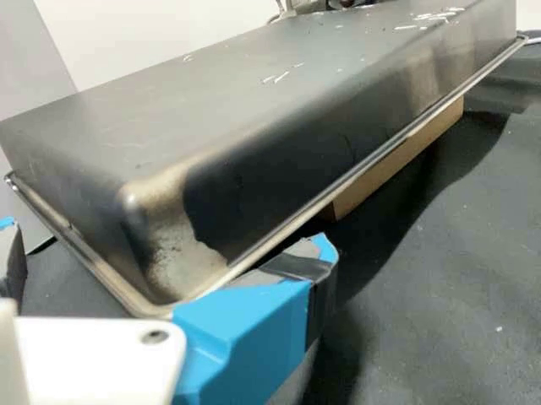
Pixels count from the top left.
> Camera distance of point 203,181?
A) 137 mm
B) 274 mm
A
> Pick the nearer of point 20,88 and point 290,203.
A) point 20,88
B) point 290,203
B
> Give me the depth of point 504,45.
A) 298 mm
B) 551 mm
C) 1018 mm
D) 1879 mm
A
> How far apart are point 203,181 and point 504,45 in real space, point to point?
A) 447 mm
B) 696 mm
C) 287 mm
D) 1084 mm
C
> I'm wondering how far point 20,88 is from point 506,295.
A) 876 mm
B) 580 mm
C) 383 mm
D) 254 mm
C
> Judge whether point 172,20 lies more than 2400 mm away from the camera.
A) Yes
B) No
B
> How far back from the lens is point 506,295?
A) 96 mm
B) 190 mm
B
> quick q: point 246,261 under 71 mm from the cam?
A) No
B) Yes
A
